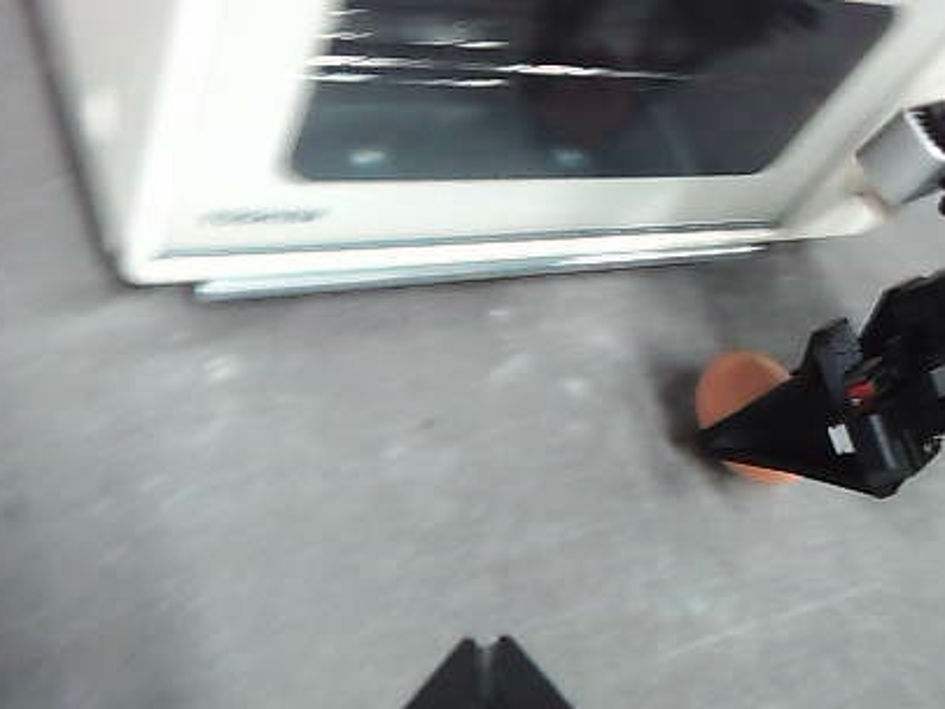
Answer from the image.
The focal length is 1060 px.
Q: how far from the egg at (745, 395) are the gripper tips right now
(in cm) Roughly is fine.
A: 34 centimetres
